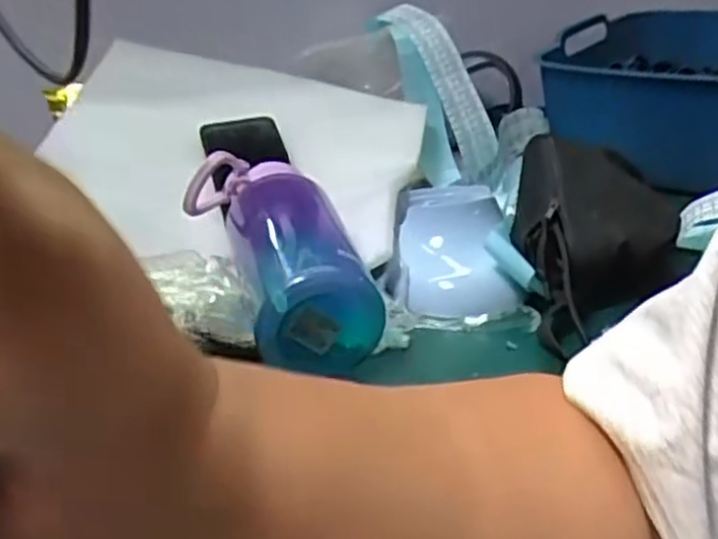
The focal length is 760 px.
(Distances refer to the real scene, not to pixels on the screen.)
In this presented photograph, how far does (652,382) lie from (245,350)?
1.153ft

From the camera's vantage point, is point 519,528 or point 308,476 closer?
point 308,476

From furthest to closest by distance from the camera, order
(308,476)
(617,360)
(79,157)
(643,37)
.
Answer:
(643,37), (79,157), (617,360), (308,476)

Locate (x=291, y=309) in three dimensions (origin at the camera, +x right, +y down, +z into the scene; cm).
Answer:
(-4.2, 2.5, 47.3)

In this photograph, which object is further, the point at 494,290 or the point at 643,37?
the point at 643,37

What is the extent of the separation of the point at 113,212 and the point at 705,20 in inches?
30.57

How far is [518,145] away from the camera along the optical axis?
0.94 m

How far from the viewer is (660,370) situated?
9.43 inches

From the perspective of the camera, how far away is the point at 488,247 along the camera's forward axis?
1.928 feet

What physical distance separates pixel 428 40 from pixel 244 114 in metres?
0.23

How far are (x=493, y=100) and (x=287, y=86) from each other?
320mm

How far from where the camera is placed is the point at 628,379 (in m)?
0.25

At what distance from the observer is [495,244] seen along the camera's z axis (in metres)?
0.58

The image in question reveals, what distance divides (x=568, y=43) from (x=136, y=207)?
0.56m

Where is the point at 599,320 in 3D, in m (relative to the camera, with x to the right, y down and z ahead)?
(0.181, 0.038, 0.573)

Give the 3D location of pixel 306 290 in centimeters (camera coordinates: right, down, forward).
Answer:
(-3.3, 1.3, 47.2)

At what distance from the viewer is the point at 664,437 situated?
0.23 meters

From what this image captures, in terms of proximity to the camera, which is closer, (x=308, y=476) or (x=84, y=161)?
(x=308, y=476)

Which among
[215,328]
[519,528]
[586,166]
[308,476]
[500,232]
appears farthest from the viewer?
[586,166]

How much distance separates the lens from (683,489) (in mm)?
228

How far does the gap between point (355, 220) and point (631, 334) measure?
437 millimetres

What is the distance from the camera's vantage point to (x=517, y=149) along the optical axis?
94.4cm

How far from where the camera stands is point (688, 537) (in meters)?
0.23
